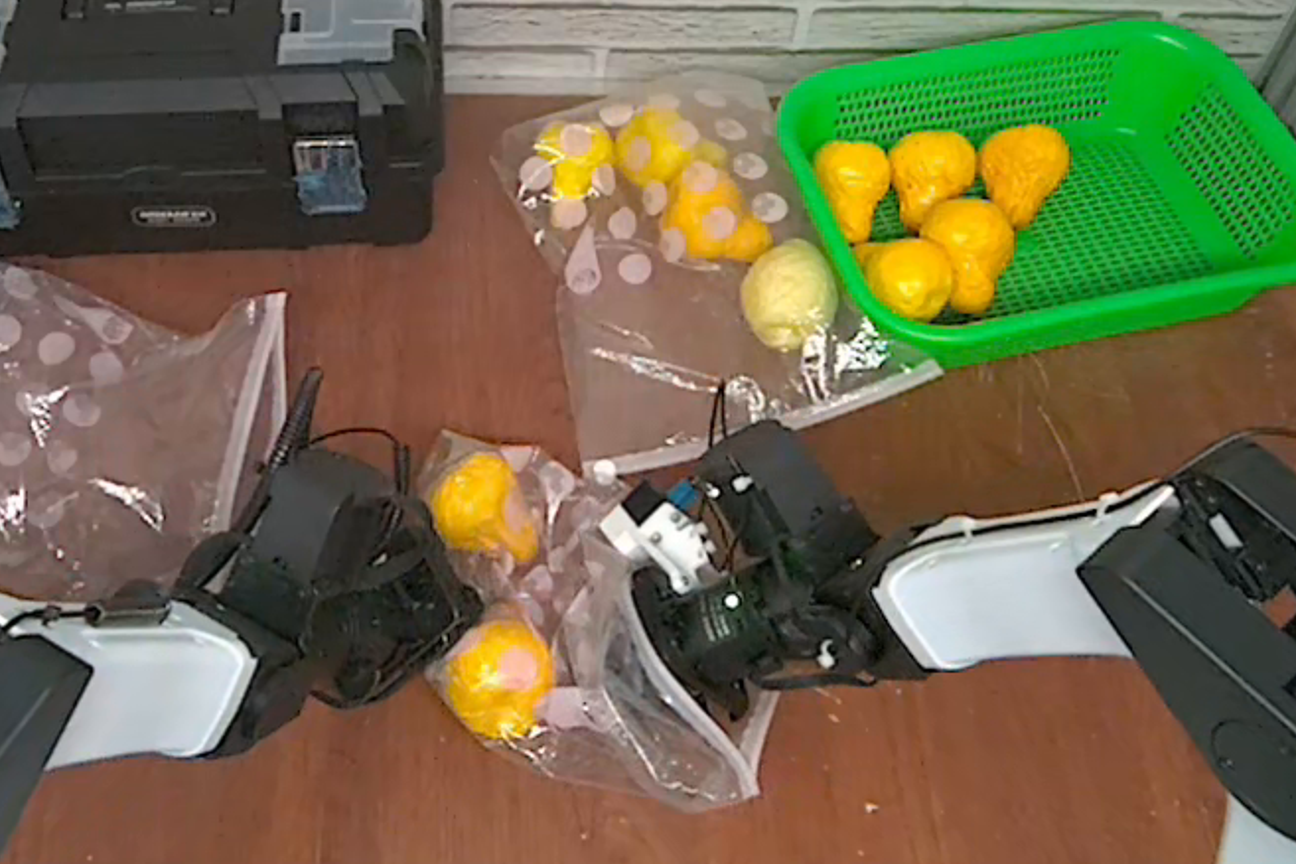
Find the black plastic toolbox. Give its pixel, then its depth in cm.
(113, 93), 98.8 cm
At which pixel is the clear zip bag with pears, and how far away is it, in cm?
(649, 210), 107.7 cm
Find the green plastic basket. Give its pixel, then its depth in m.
(1097, 178), 1.164 m
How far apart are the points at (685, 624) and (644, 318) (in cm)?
29.3
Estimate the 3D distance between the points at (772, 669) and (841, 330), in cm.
28.0
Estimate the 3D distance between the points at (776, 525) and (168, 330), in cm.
47.8
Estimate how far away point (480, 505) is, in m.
0.917
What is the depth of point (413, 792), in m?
0.855
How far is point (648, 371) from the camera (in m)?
1.044
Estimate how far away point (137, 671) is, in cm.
57.3
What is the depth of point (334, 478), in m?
0.752
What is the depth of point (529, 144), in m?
1.119
